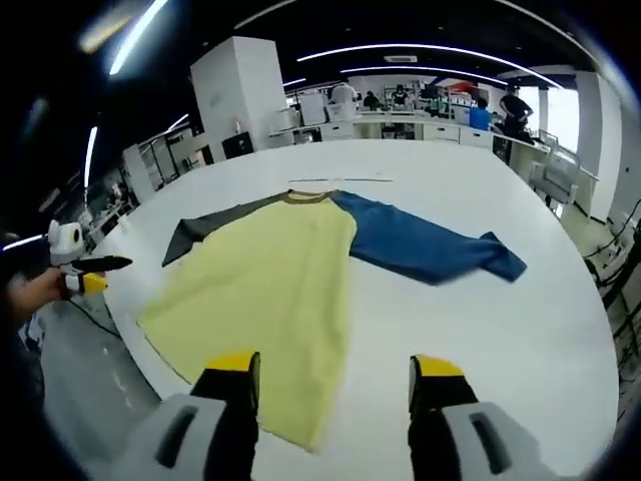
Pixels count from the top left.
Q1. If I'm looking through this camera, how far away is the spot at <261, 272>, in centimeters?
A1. Around 28cm

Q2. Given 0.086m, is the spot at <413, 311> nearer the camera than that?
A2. No

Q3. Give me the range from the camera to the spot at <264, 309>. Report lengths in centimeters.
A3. Around 23cm

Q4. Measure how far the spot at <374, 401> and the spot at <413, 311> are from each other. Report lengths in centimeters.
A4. Around 10cm

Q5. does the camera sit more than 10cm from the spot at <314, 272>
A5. Yes

